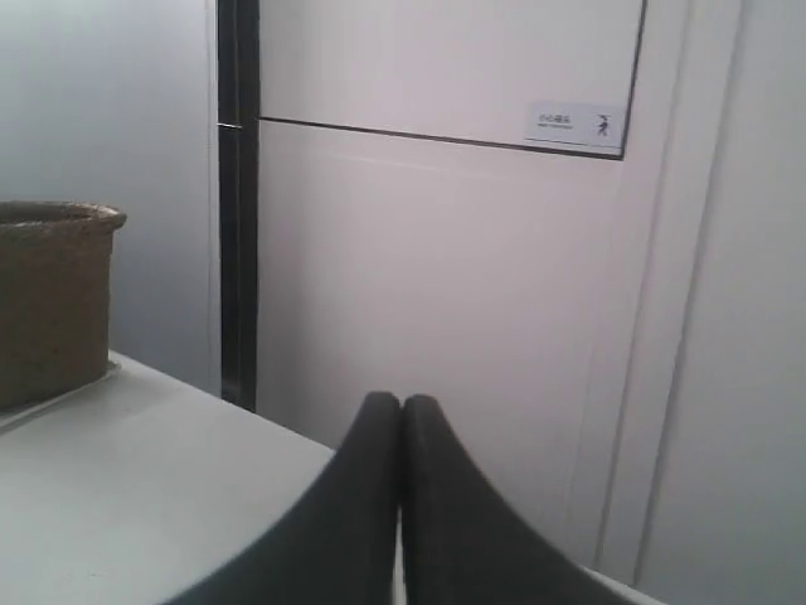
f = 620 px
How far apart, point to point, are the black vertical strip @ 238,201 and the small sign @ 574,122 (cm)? Roughly 73.5 centimeters.
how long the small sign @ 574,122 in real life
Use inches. Roughly 6.0 inches.
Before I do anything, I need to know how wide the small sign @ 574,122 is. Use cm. Roughly 7.2 centimeters.
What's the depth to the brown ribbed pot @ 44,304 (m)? Roughly 0.801 meters.
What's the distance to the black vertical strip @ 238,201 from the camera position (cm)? Roughly 135.3 centimeters.
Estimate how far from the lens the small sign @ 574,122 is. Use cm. Roughly 97.6 centimeters.
